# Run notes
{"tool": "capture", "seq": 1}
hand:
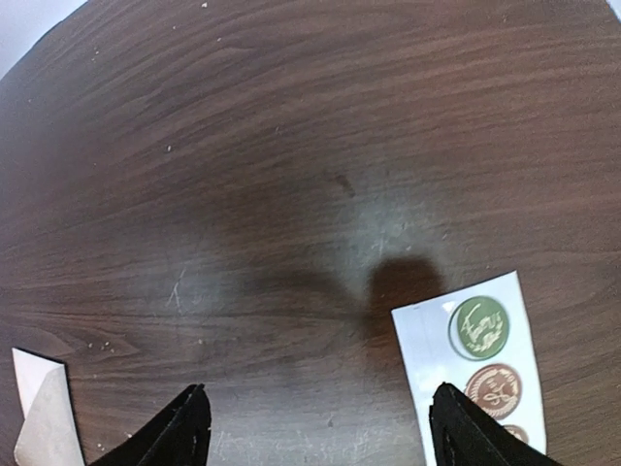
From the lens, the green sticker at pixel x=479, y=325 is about 14.5 centimeters away.
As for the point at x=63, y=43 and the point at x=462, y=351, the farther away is the point at x=63, y=43.
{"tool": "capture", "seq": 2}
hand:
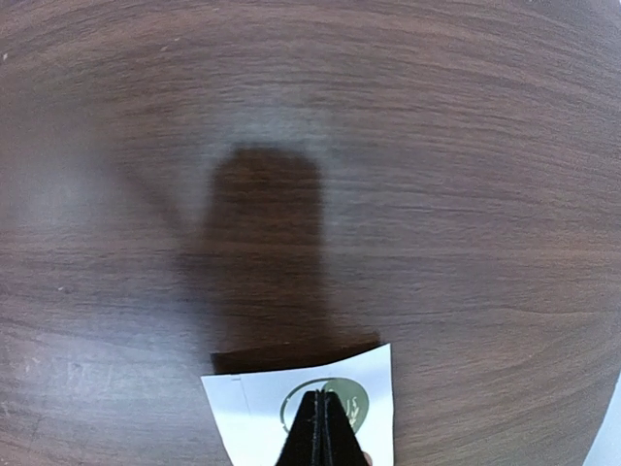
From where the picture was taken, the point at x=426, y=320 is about 11.9 centimeters away.
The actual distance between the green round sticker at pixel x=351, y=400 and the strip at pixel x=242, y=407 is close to 4.1 centimeters.
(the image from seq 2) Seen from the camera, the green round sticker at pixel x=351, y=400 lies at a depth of 11.4 centimeters.
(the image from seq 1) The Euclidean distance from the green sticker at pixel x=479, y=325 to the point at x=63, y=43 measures 51.7 centimeters.
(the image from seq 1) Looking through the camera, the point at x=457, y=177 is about 16.0 centimeters away.
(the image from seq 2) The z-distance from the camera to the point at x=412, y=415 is 12.1 centimeters.
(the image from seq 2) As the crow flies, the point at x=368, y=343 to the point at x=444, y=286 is 3.6 centimeters.
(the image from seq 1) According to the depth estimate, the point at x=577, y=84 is 14.7 centimeters from the camera.
